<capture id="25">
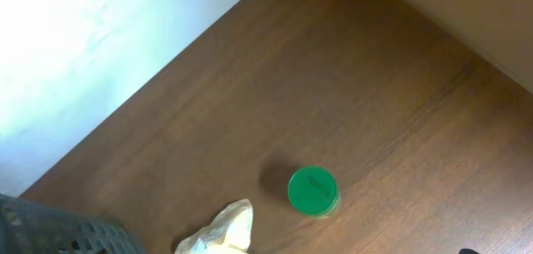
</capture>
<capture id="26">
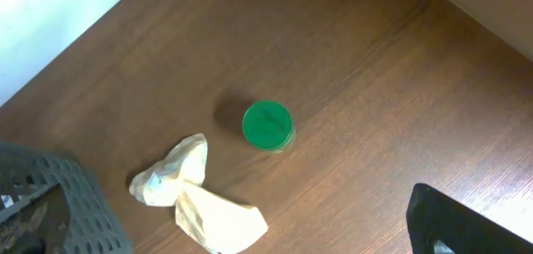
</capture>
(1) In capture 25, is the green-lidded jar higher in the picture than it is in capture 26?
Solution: no
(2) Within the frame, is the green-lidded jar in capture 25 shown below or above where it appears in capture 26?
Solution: below
